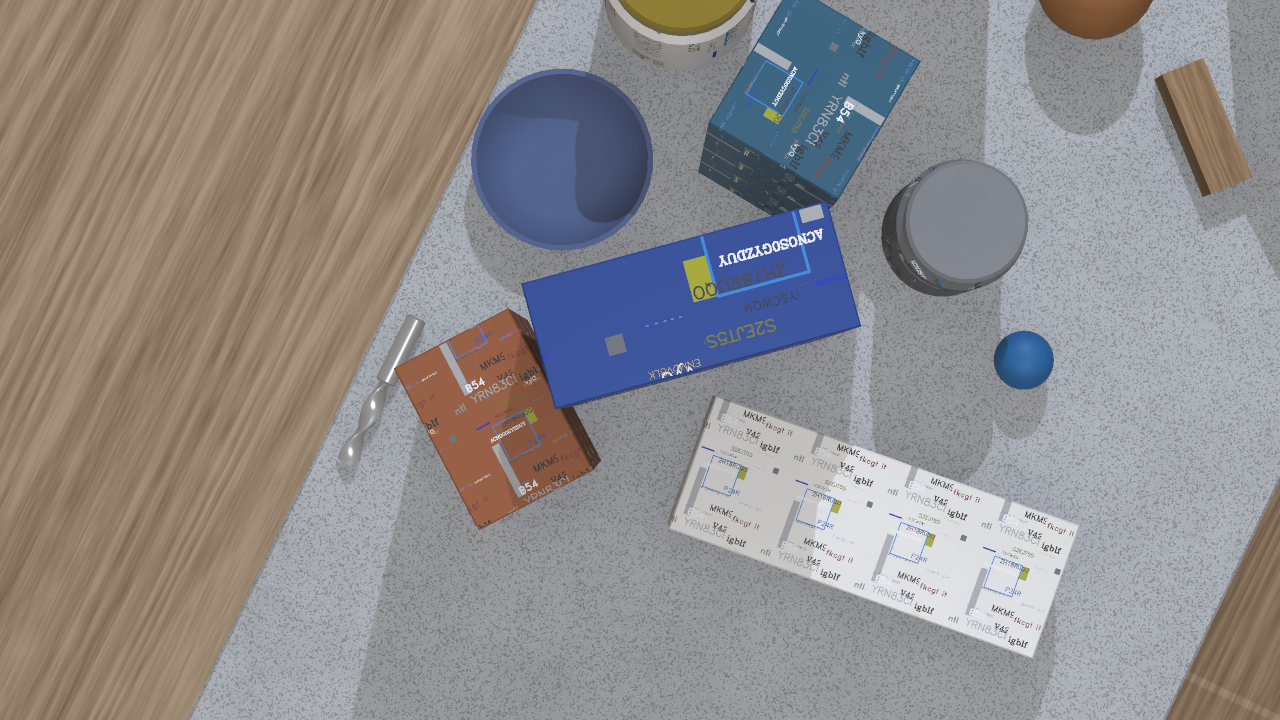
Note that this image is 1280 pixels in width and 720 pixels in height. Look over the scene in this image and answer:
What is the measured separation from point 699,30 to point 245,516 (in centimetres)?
97.1

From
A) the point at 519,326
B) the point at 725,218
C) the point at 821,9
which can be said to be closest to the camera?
the point at 821,9

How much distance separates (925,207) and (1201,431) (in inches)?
9.08

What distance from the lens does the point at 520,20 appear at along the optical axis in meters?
1.901

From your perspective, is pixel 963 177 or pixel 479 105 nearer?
pixel 963 177

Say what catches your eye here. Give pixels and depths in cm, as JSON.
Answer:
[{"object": "box", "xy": [496, 418], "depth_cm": 101.1}, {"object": "block", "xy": [1203, 127], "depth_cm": 115.5}]

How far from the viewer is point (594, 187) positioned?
1171mm

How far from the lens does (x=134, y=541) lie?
189.5 centimetres

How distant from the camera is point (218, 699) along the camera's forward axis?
1.171 metres

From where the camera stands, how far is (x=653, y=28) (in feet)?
3.522

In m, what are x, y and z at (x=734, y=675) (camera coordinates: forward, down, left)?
(1.169, 0.181, -0.054)

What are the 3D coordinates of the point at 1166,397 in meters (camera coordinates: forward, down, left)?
(1.171, 0.022, -0.302)

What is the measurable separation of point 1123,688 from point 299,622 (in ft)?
1.553

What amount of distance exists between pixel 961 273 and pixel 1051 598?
184 millimetres

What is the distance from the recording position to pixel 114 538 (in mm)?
1895

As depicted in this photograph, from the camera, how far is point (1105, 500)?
1.170 m

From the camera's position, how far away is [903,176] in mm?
1174

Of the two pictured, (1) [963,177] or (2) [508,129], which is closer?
(1) [963,177]
